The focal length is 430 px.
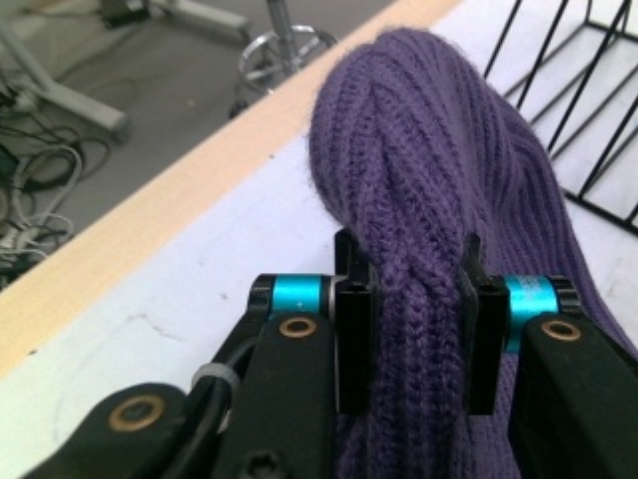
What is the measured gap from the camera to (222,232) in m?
0.301

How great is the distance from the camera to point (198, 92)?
4.838 ft

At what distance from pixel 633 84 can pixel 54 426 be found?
1.490ft

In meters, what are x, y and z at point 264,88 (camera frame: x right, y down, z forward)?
(-0.169, -0.477, 1.384)

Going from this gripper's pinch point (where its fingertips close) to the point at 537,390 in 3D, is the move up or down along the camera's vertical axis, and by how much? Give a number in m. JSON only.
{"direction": "down", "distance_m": 0.017}

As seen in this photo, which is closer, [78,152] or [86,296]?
[86,296]

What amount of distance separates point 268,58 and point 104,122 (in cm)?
54.7

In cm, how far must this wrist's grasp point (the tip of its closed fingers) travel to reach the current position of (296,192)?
20.6

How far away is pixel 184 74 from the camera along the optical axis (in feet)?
5.073

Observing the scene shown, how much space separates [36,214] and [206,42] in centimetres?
84.1

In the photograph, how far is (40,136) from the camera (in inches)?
57.37

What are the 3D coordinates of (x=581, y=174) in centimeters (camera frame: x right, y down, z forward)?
(17.9, -4.4, 27.7)

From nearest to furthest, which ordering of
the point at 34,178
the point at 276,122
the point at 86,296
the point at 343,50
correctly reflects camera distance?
the point at 86,296 < the point at 276,122 < the point at 343,50 < the point at 34,178

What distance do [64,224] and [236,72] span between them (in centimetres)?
72.0

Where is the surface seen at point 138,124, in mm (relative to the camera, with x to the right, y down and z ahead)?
(-570, -366, 1429)

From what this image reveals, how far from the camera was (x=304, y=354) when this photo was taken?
0.065 meters

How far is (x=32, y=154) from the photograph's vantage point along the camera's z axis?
55.17 inches

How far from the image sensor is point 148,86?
1.539 meters

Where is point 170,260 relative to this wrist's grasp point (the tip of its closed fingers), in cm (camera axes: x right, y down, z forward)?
(-11.8, 0.8, 18.4)

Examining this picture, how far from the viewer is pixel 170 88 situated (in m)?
1.508

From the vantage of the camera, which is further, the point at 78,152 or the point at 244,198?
the point at 78,152

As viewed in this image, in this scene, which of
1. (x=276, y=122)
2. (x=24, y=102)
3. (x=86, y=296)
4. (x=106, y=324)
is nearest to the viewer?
(x=106, y=324)

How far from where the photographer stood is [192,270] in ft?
0.943

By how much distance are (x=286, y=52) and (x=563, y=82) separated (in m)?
1.026

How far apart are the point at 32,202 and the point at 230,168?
119.5 centimetres

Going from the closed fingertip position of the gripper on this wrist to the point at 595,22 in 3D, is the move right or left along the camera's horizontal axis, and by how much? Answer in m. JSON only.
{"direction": "right", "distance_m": 0.226}
